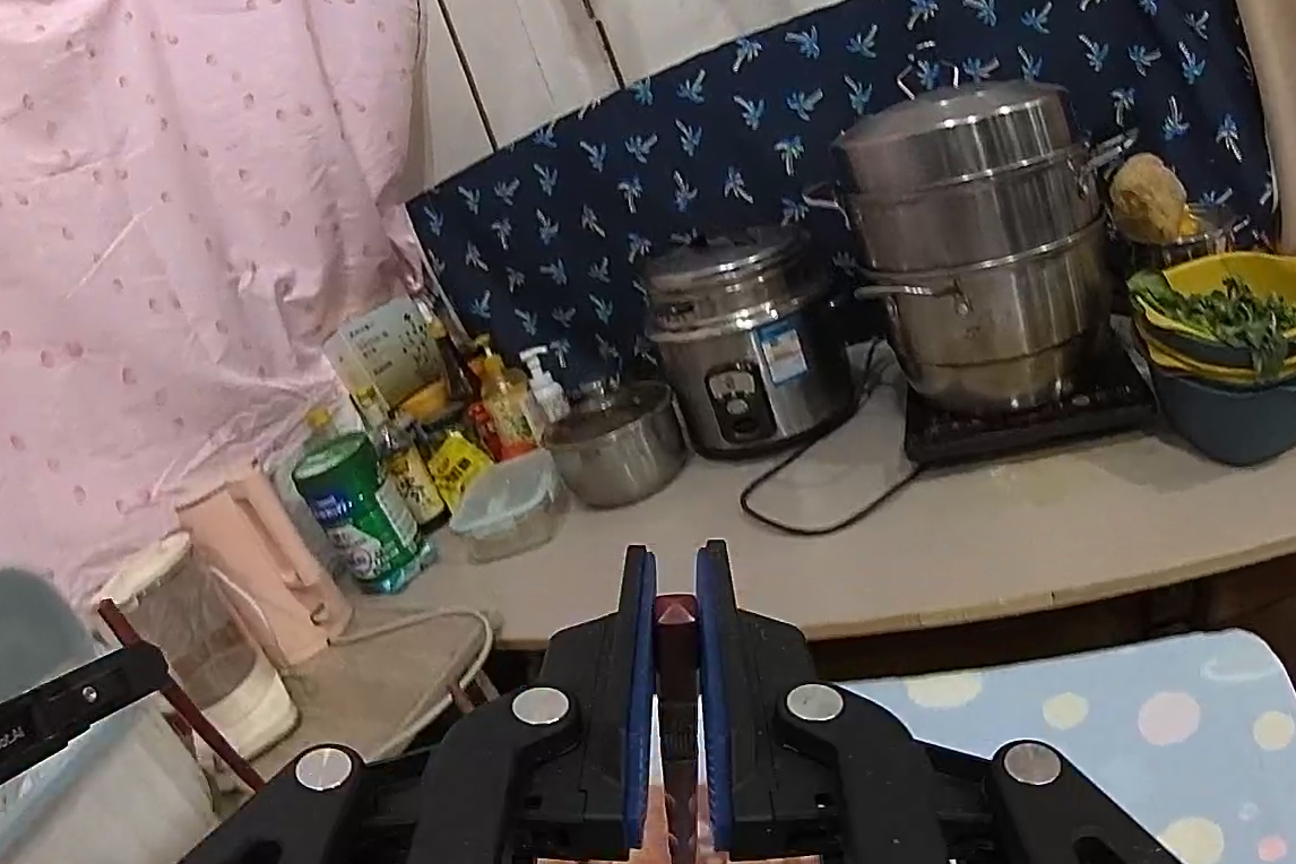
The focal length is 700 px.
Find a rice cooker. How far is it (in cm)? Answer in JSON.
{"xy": [745, 333], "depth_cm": 83.3}
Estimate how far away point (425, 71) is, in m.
1.218
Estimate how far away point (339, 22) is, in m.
1.011
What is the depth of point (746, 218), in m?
1.055
